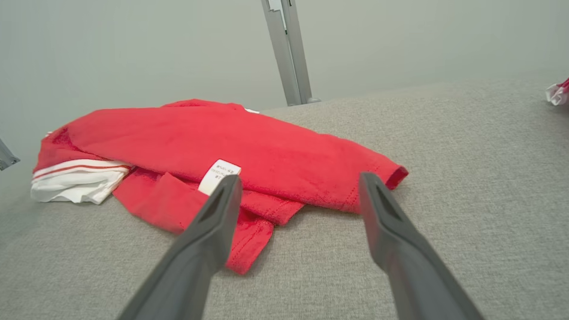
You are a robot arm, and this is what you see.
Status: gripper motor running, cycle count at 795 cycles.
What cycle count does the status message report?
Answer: The status message reports a count of 795 cycles.
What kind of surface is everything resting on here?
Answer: A speckled grey surface
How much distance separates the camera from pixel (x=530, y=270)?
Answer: About 174 millimeters
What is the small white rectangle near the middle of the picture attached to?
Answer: The red fabric
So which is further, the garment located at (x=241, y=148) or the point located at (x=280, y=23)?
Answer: The point located at (x=280, y=23)
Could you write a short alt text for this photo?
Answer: A crumpled red garment with a white tag lies in front of two dark gripper fingers.
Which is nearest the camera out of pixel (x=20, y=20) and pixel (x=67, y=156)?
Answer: Pixel (x=67, y=156)
